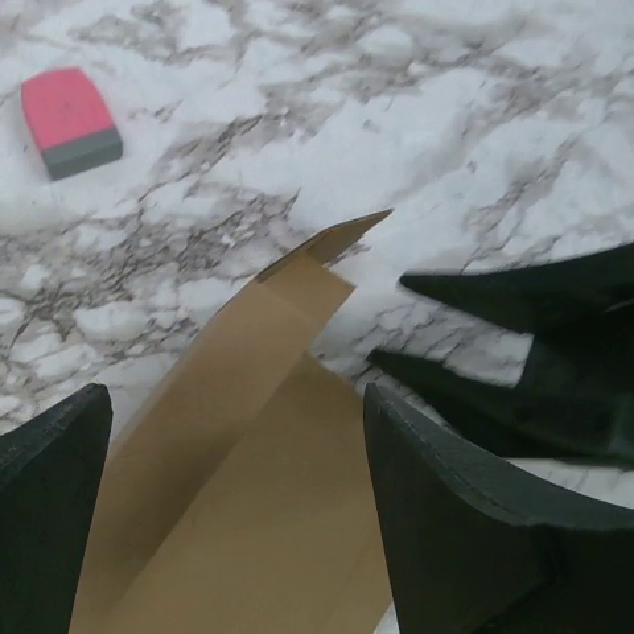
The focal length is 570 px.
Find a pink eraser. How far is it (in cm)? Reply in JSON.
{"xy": [71, 122], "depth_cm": 30.7}
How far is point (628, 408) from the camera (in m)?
0.20
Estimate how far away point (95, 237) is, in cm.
32.5
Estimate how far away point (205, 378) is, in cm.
19.8
